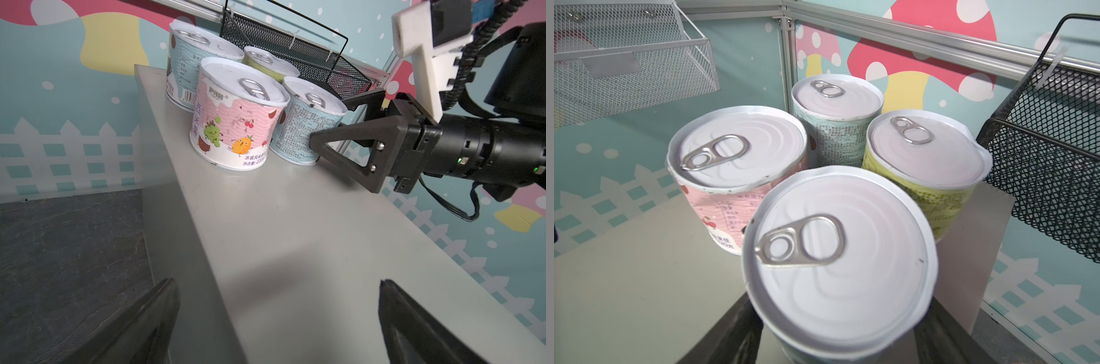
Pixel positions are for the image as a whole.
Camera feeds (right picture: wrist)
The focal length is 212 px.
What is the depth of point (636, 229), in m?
0.148
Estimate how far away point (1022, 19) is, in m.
0.272
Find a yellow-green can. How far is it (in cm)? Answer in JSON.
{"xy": [922, 169], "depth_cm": 11.8}
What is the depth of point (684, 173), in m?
0.106
